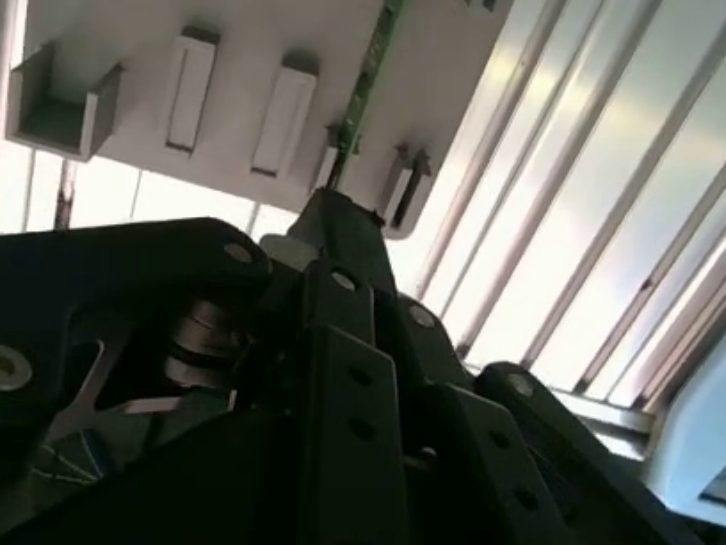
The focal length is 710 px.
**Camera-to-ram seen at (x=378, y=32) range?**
0.313m.

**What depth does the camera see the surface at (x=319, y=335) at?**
0.099m.

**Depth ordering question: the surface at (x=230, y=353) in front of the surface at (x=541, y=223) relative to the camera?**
Yes.

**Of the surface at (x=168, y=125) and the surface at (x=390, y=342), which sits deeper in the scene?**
The surface at (x=168, y=125).

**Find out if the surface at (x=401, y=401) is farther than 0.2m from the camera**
No.

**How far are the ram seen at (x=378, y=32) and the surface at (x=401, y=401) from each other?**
0.234m.

